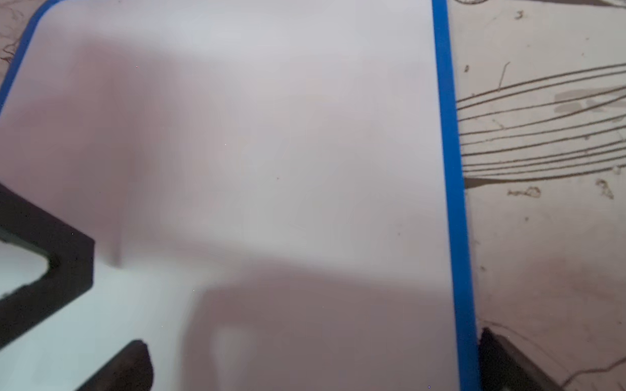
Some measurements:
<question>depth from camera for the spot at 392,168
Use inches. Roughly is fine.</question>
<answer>5 in</answer>
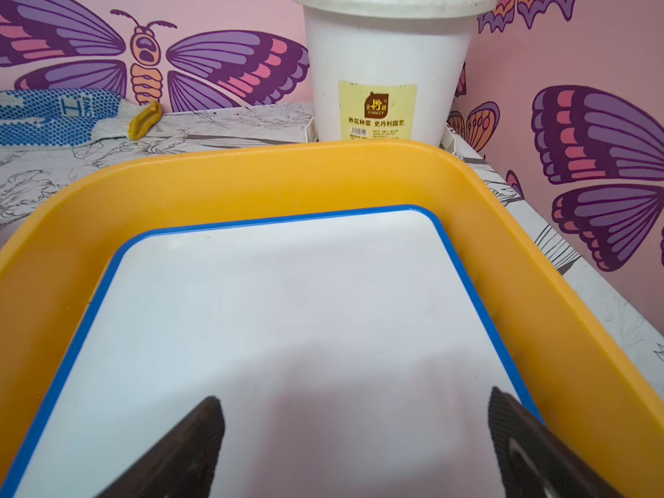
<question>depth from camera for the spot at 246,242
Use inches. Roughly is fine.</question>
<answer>8 in</answer>
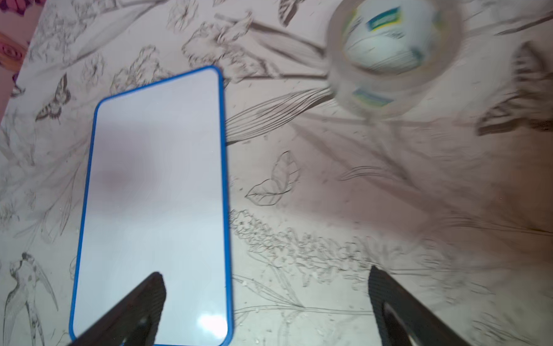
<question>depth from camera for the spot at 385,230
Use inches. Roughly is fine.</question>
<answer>8 in</answer>
